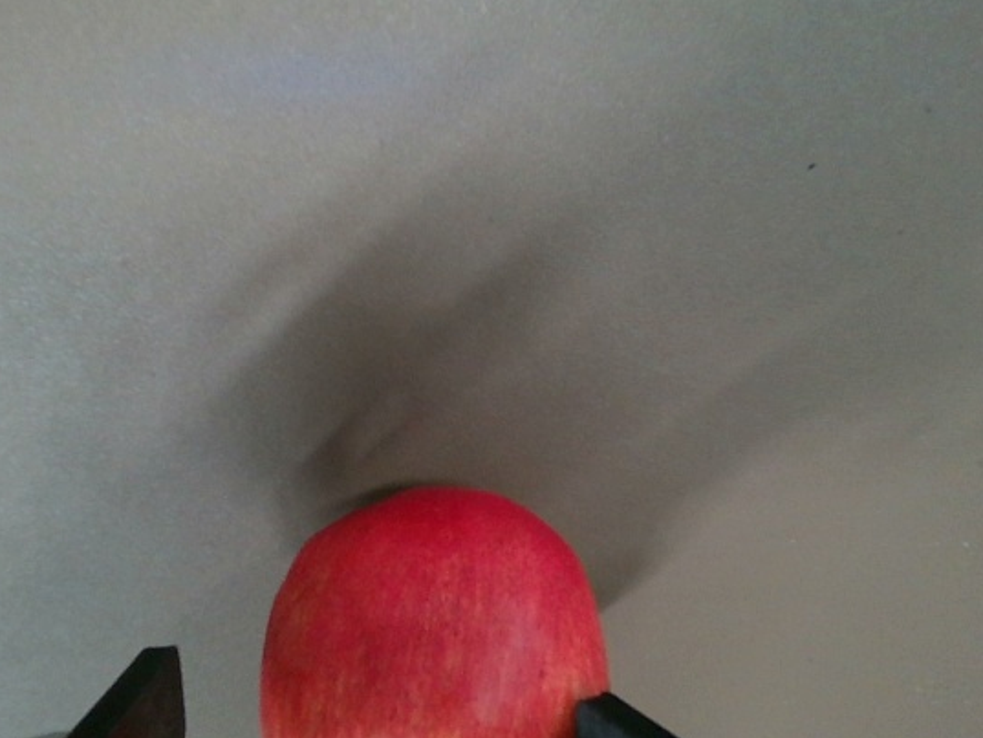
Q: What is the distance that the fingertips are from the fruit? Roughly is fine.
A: 39 millimeters
